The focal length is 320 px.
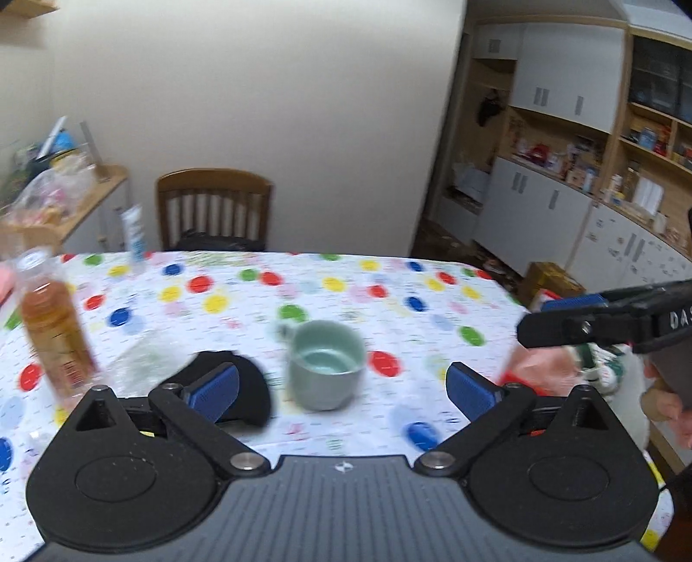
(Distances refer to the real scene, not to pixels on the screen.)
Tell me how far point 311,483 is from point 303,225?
134.1cm

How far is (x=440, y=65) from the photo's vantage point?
111.5cm

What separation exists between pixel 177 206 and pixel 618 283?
7.718 ft

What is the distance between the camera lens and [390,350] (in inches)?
18.24

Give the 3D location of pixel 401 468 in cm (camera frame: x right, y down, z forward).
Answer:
(1.2, 3.6, 5.7)

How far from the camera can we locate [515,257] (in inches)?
90.03

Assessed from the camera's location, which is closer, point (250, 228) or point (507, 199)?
point (250, 228)

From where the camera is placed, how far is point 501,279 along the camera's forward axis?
243.7cm

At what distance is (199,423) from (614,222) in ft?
7.328

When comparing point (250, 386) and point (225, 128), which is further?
point (225, 128)

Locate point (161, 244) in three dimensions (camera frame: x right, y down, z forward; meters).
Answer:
(-0.733, -0.176, 1.152)

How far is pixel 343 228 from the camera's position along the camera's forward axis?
1.412 metres

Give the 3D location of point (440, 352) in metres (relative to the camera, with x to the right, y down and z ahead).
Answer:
(0.149, 0.099, 0.476)

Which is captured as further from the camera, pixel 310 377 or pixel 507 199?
pixel 507 199

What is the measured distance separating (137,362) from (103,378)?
4.6 centimetres

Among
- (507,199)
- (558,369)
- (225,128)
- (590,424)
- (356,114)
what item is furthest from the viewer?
(507,199)

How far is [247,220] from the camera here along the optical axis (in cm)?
118.5

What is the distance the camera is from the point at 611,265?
4.878ft

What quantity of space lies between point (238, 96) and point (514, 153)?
93.76 inches

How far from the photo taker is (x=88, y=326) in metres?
0.373

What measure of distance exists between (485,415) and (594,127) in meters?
2.376

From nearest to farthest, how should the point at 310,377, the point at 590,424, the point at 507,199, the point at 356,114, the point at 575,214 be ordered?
the point at 590,424
the point at 310,377
the point at 356,114
the point at 575,214
the point at 507,199

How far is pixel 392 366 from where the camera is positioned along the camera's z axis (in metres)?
0.434
